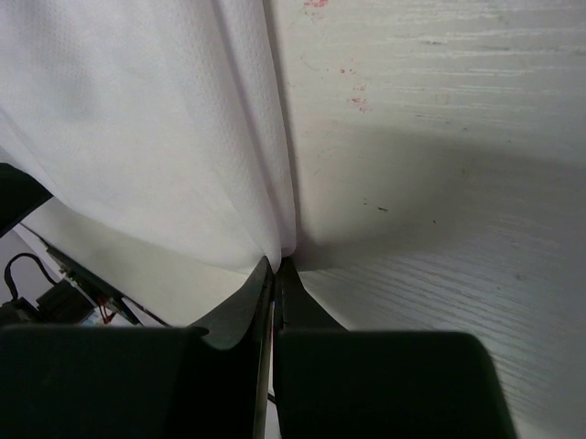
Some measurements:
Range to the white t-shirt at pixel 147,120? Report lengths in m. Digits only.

0.125

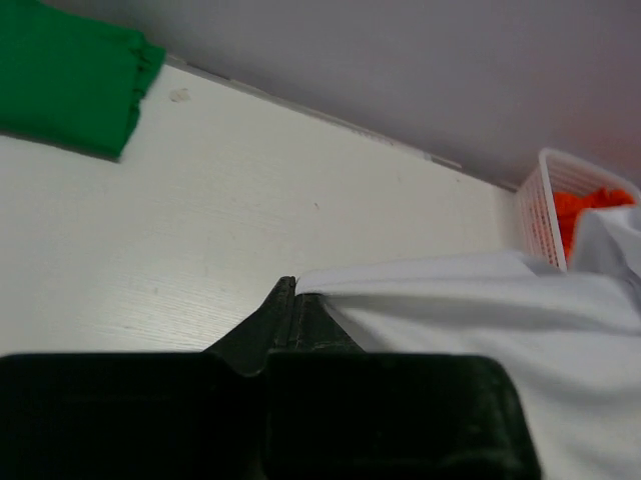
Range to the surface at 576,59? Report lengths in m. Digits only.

0.551

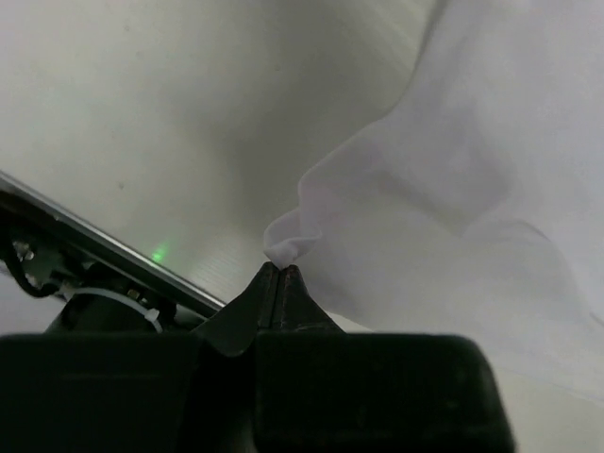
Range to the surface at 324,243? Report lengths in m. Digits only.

0.187

